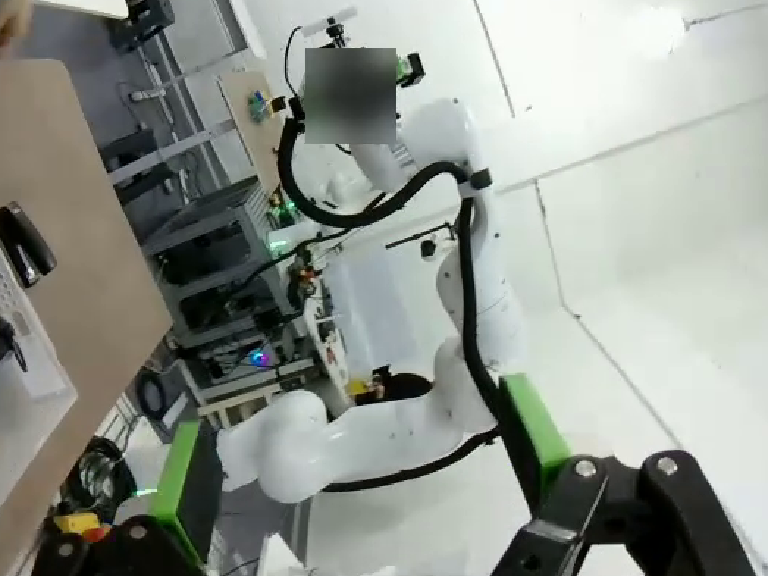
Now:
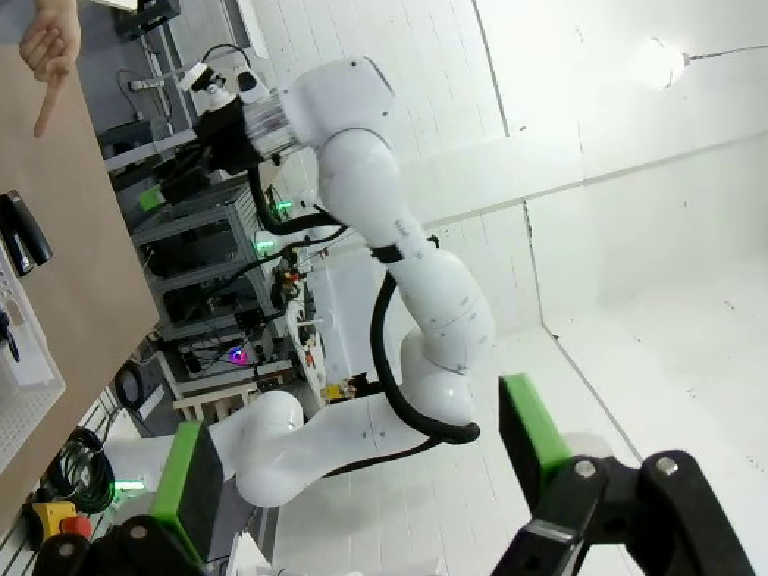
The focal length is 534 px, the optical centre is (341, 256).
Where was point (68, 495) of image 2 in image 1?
[90, 507]
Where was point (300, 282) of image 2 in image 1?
[316, 279]
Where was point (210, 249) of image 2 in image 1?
[224, 252]
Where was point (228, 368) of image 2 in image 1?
[250, 371]
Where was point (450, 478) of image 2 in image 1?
[481, 465]
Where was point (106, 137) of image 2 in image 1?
[110, 149]
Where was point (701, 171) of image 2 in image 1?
[709, 138]
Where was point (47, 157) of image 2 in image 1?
[46, 168]
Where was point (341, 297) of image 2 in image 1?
[358, 291]
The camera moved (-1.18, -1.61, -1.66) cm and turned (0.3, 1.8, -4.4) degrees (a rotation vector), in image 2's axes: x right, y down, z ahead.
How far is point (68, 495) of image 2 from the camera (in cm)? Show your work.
Same point in image 1: (90, 507)
Lens distortion: too large to triangulate
Depth by eye: about 75.9 cm
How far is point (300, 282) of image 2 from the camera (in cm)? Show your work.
Same point in image 1: (316, 279)
Lens distortion: small
Corrected for the turn = (316, 279) rotated by (-0.3, -1.8, 4.4) degrees = (297, 279)
Parallax in x = 297 - 300 = -3 px, too small to triangulate
Depth by eye: about 275.7 cm
